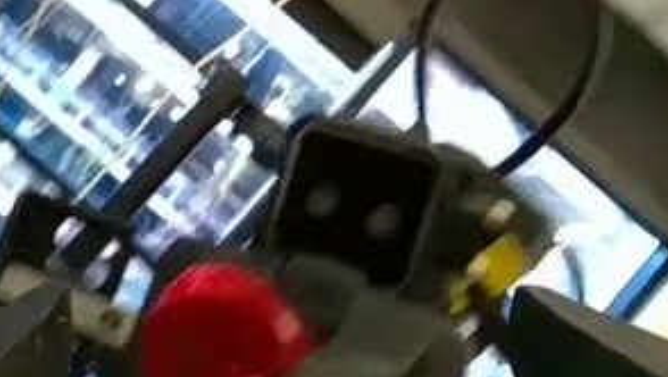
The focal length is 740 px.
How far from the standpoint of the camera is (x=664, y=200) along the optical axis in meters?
3.723

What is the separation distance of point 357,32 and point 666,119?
1.514 metres

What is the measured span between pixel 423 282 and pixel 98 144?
3.314 meters

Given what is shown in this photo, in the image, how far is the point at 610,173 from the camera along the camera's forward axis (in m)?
3.677

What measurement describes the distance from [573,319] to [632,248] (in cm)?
395.0

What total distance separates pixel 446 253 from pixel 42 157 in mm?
3362

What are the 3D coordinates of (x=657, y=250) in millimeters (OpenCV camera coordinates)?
(1524, 301, 3782)

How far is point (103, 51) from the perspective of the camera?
3.310 metres

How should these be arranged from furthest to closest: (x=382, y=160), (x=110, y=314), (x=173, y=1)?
(x=173, y=1) > (x=382, y=160) > (x=110, y=314)

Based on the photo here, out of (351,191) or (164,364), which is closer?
(164,364)

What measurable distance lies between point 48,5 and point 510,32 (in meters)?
2.141

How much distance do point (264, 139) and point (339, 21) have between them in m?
2.388

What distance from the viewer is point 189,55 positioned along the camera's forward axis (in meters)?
3.381

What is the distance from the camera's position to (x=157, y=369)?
10.9 cm

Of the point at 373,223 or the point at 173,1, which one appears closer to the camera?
the point at 373,223

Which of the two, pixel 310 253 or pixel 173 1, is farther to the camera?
pixel 173 1

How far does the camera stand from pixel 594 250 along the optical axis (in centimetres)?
376.2

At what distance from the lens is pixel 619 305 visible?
3.760 meters

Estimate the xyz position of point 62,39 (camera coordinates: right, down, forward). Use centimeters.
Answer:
(-126.3, -69.4, 327.9)

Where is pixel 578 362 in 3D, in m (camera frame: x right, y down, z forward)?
(0.029, 0.021, 0.095)

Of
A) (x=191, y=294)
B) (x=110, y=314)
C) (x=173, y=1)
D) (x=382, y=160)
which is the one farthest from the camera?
(x=173, y=1)

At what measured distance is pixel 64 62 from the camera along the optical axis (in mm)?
3285

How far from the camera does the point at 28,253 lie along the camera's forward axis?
0.208 m
